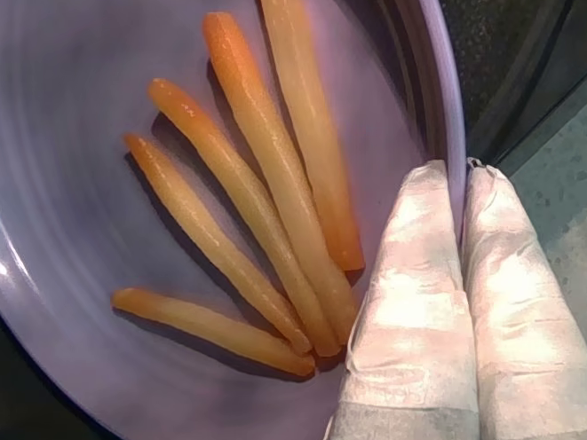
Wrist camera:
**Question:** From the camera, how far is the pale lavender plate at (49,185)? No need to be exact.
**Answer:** 21 centimeters

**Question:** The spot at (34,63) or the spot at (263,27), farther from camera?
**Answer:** the spot at (34,63)

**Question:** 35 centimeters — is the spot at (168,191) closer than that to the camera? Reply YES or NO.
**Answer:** YES

